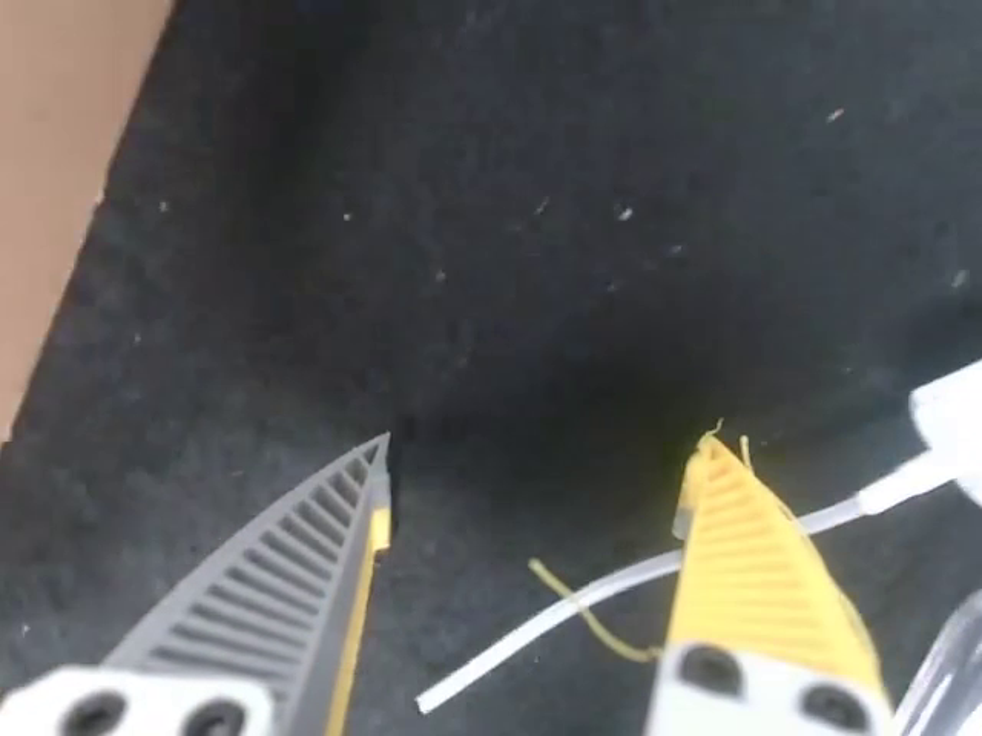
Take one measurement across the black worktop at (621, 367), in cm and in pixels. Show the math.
Actual span ~ 16.6 cm
Endpoints: (39, 367), (962, 367)
Span in the image = 962 - 39 = 923 px
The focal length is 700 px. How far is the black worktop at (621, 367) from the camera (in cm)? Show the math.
Depth = focal length * actual span / span in the image = 700 * 16.6 / 923 = 12.6 cm
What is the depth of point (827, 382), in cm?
12.4
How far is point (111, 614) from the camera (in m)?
0.143
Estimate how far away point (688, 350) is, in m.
0.123
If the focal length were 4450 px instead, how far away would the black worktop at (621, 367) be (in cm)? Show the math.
Depth = focal length * actual span / span in the image = 4450 * 16.6 / 923 = 80.0 cm
